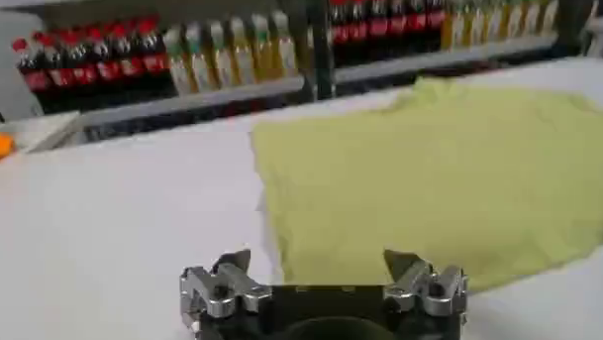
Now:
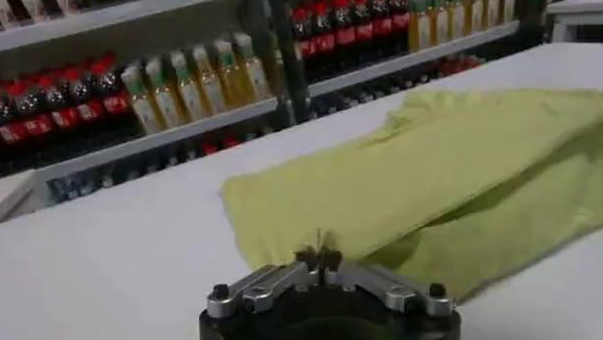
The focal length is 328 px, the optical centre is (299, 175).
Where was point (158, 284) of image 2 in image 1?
[179, 206]
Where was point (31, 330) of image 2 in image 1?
[78, 225]
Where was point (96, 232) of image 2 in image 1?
[131, 164]
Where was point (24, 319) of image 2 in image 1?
[72, 217]
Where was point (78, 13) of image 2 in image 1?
out of view
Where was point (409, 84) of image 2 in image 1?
hidden
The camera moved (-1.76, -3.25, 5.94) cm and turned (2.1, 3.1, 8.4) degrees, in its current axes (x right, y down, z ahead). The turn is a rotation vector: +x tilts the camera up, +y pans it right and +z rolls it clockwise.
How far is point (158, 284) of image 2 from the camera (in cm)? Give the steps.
Match in image 1: (179, 206)
Lens distortion: small
Without the rotation = (179, 206) rotated by (-2.1, -3.1, -8.4) degrees = (165, 238)
Parallax in y = 238 - 284 = -46 px
Pixels from centre = 238 - 175 = 63 px
Depth = (focal length * move down - pixels from centre * move ahead) / parallax = (328 * (-3.25) - 63 * 5.94) / (-46) = (-1066 - 374.22) / (-46) = -1440.22 / (-46) = 31.3 cm
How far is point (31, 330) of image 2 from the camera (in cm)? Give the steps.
Match in image 1: (78, 225)
Lens distortion: small
Without the rotation = (78, 225) rotated by (-2.1, -3.1, -8.4) degrees = (60, 274)
Parallax in y = 274 - 330 = -56 px
Pixels from centre = 274 - 175 = 99 px
Depth = (focal length * move down - pixels from centre * move ahead) / parallax = (328 * (-3.25) - 99 * 5.94) / (-56) = (-1066 - 588.06) / (-56) = -1654.06 / (-56) = 29.5 cm
